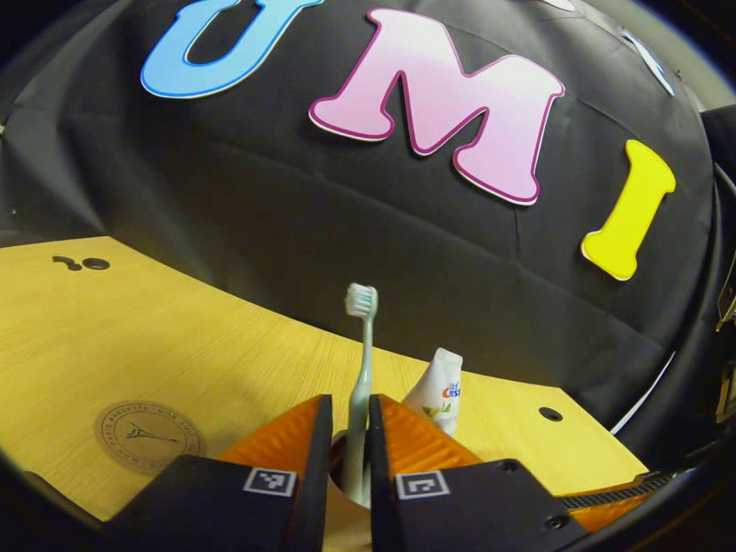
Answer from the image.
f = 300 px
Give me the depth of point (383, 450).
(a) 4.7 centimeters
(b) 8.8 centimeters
b
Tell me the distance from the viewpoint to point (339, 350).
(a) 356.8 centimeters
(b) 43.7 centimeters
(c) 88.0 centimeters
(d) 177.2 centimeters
b
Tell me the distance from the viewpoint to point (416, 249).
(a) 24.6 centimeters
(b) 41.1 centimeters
b
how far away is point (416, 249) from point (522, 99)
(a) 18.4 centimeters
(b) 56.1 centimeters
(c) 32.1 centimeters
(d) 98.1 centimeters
c
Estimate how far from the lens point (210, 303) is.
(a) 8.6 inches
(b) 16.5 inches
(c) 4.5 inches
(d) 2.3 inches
b
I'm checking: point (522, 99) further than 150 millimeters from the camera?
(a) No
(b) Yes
b
